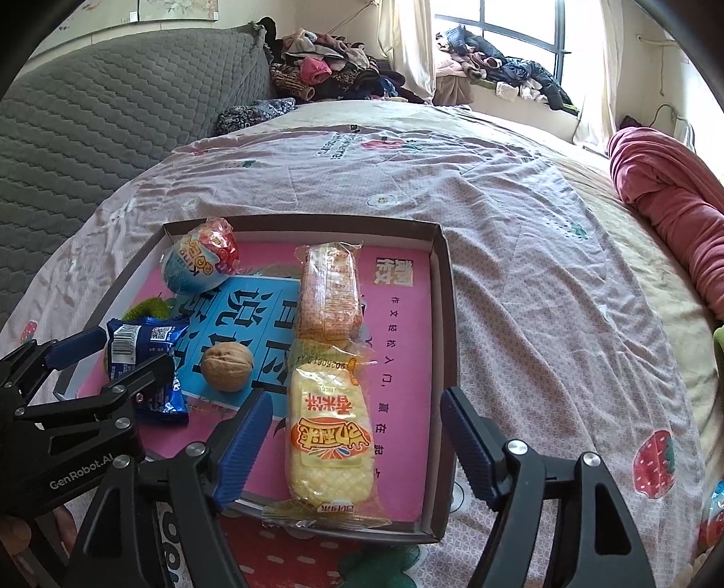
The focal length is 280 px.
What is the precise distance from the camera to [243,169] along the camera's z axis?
1.361ft

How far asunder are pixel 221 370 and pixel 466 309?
17.5 centimetres

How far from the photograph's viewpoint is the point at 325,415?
121 millimetres

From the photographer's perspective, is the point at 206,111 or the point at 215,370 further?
the point at 206,111

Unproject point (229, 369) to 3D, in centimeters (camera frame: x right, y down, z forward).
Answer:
(-7.6, 4.2, 14.4)

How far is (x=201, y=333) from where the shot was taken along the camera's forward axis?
192mm

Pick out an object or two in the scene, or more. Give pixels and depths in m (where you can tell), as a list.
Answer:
- orange cracker pack [328, 295]: 0.178 m
- walnut [225, 365]: 0.144 m
- blue snack packet [141, 358]
- pink patterned bedsheet [543, 253]: 0.246 m
- round blue wrapped ball [201, 260]: 0.195 m
- yellow rice-cracker pack [331, 446]: 0.109 m

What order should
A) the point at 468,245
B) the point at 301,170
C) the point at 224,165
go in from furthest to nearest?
the point at 224,165
the point at 301,170
the point at 468,245

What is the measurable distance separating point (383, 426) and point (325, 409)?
4.0 cm

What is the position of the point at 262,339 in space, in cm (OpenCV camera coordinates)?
(-7.0, 3.1, 18.8)

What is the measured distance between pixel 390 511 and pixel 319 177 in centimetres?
36.9

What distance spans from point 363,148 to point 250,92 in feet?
3.360

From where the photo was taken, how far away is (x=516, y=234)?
26.5cm

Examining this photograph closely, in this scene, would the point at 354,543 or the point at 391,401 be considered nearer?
the point at 354,543

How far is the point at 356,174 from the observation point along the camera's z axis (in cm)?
35.7

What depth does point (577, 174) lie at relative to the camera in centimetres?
51.8

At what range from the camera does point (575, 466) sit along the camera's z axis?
0.181ft

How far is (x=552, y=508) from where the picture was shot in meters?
0.095
